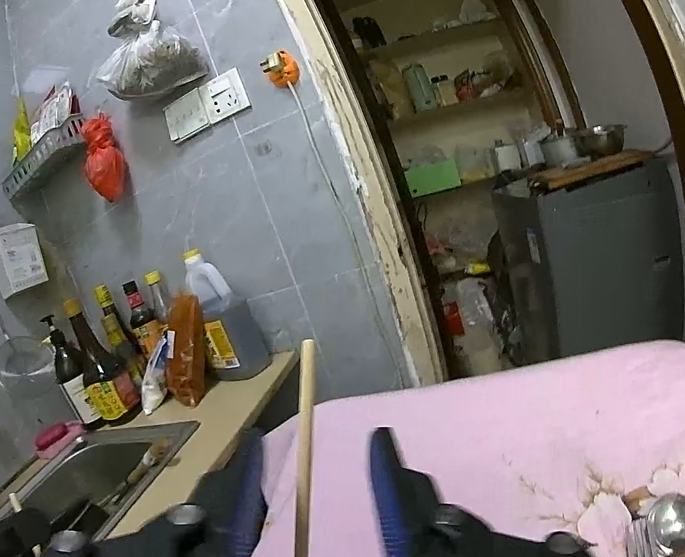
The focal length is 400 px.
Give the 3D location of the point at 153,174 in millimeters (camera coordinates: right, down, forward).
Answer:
(-378, -224, 728)

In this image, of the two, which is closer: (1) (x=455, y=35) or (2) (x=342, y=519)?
(2) (x=342, y=519)

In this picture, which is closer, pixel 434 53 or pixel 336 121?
pixel 336 121

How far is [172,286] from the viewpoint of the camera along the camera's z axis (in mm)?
789

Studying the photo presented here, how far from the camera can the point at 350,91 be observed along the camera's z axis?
0.654m

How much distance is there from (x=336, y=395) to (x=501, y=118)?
5.483ft

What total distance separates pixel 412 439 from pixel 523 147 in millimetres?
1705

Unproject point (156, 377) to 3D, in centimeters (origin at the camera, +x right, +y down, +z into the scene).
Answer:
(-35.6, 18.3, 68.4)

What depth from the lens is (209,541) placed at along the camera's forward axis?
0.066 meters

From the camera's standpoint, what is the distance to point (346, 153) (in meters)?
0.660

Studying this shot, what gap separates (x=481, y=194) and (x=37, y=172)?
1.792 metres

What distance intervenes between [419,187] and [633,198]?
1.005 meters

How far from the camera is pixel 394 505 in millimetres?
81

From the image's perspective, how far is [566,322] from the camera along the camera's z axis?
986mm

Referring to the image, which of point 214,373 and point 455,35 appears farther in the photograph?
point 455,35

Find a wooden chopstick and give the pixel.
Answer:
(301, 523)

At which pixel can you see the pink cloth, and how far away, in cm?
[533, 420], 34.2 cm

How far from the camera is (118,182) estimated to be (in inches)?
27.48

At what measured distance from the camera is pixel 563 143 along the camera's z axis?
1.125 m
